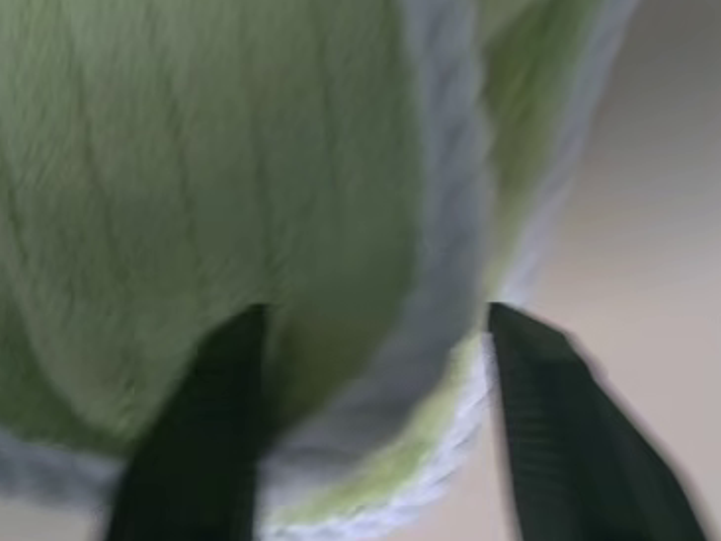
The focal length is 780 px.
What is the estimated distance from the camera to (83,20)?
0.119m

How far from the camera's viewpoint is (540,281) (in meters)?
0.151

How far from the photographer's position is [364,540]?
173 millimetres

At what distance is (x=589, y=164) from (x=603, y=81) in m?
0.015

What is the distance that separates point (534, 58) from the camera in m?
0.132

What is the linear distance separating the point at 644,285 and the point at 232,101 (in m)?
0.086

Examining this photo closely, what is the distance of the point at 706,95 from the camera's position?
13.6cm

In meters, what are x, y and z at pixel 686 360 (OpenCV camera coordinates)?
(0.065, 0.018, 0.158)

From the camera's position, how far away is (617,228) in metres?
0.146

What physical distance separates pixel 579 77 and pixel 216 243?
0.220ft

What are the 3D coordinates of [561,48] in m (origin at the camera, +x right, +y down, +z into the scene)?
(0.033, -0.037, 0.132)

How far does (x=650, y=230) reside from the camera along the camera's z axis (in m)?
0.146

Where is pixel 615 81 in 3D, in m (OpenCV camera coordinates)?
(0.043, -0.032, 0.136)

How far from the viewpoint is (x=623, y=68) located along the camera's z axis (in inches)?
5.30

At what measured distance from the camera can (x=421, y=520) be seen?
173 millimetres
